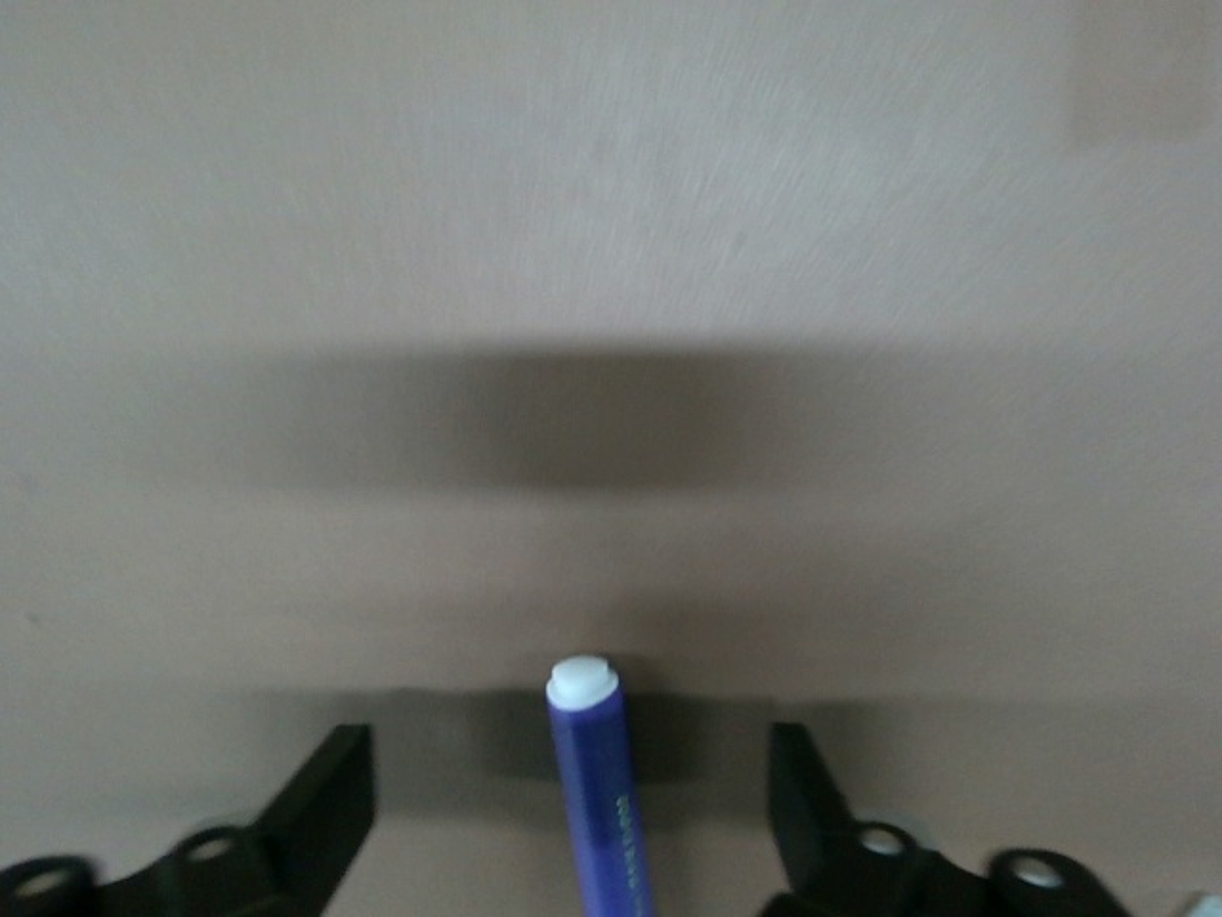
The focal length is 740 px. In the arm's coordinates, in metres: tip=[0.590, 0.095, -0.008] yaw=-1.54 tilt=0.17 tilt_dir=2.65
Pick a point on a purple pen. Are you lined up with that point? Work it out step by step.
Purple pen: pixel (583, 688)
Going straight down, the gripper lands at: (570, 746)
Gap right in the image ≈ 0.005 m
Gap up in the image ≈ 0.020 m
Image right, in the arm's axes = (cos(yaw), sin(yaw)) = (cos(-1.54), sin(-1.54)) = (0.031, -1.000)
Image up, in the arm's axes = (-sin(yaw), cos(yaw)) = (1.000, 0.031)
Move = gap right × image right + gap up × image up = 0.005 × (0.031, -1.000) + 0.020 × (1.000, 0.031) = (0.020, -0.004) m
Target = tip + move = (0.590, 0.095) + (0.020, -0.004) = (0.610, 0.091) m
Length of the move = √(0.020² + (-0.004)²) = 0.02040 m
Lined up (within 0.02 m)? 0.02040 ≥ 0.02, so no
